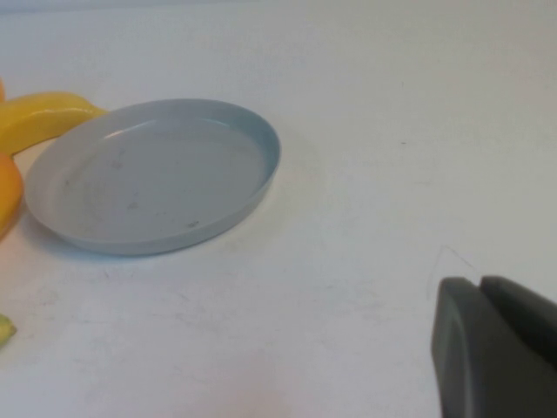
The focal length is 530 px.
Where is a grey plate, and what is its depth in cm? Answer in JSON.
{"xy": [157, 174], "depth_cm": 42.3}
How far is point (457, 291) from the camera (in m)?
0.108
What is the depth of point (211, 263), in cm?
34.3
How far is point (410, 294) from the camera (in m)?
0.313
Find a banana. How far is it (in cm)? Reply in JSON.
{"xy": [43, 117], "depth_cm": 46.7}
